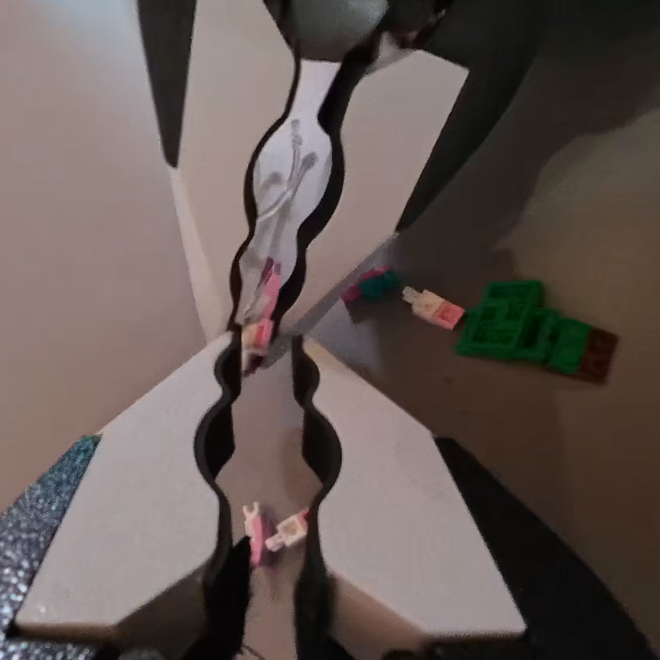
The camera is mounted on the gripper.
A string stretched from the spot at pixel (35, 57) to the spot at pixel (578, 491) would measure 19.4 in.
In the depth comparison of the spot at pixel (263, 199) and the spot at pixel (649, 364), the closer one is the spot at pixel (649, 364).
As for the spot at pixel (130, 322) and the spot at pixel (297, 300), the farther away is the spot at pixel (130, 322).
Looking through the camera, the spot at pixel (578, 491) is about 5.8 in away.
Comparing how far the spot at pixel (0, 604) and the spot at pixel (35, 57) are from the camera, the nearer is the spot at pixel (0, 604).
